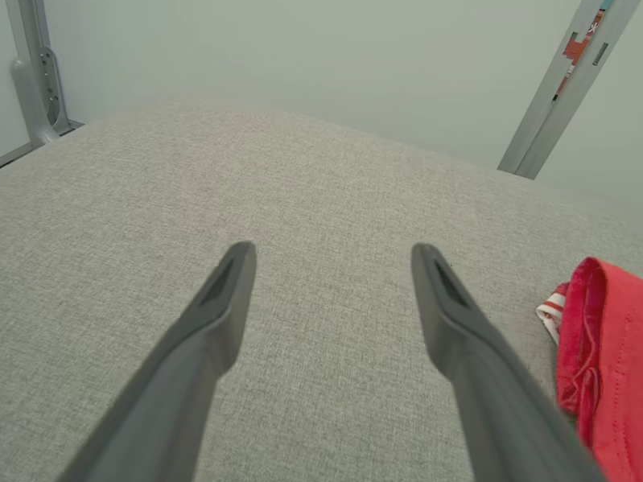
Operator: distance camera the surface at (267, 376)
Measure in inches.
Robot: Close to 7.8 inches.
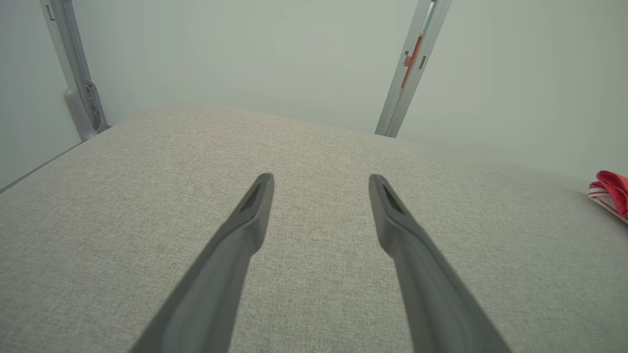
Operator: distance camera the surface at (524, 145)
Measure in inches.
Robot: Close to 30.5 inches.
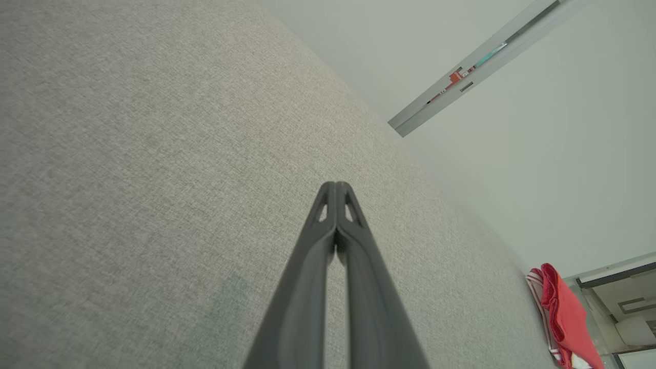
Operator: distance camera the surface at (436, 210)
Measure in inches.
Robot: Close to 14.5 inches.
